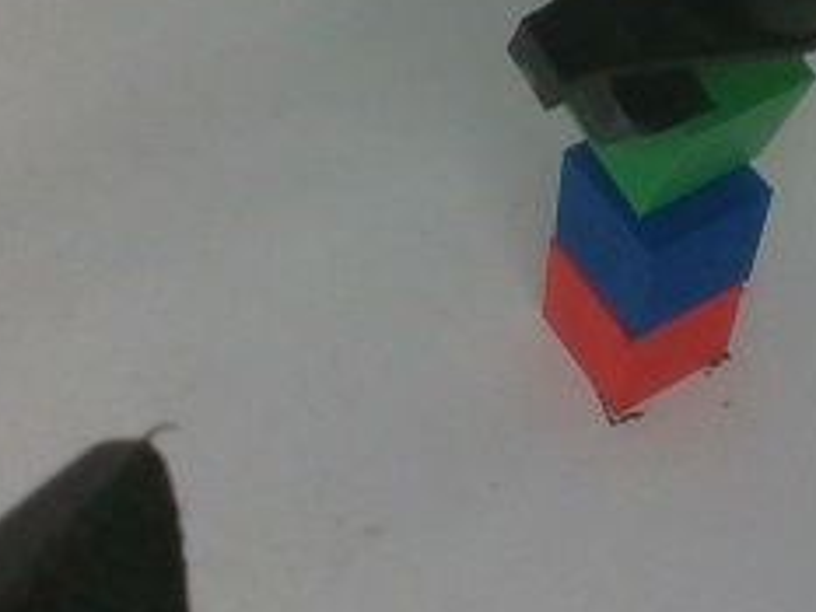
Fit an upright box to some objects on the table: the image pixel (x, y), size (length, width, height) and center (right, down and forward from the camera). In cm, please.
red block: [625, 372]; [6.8, 3.3, 4.6]; [7.9, 1.5, 56.3] cm

